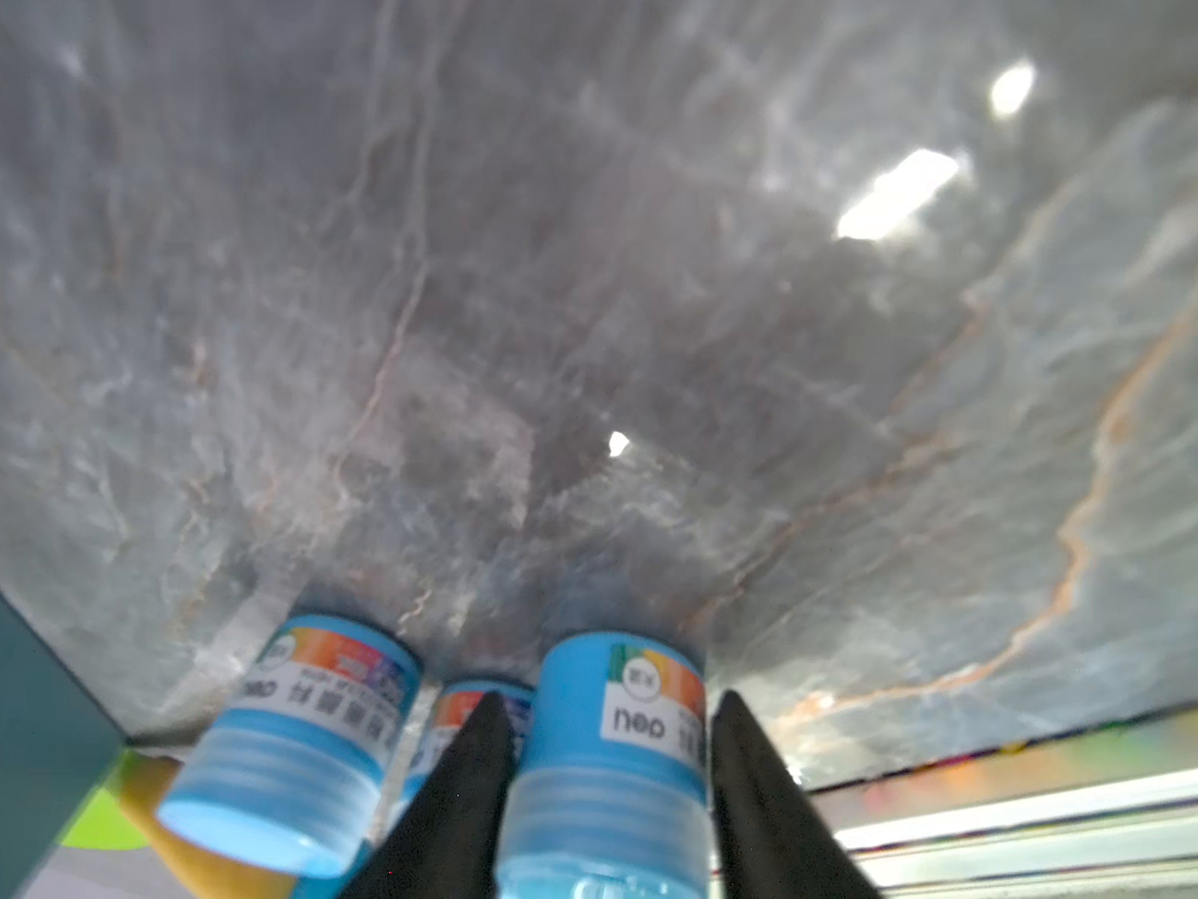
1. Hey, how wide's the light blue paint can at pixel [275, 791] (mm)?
30
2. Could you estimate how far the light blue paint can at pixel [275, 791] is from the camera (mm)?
84
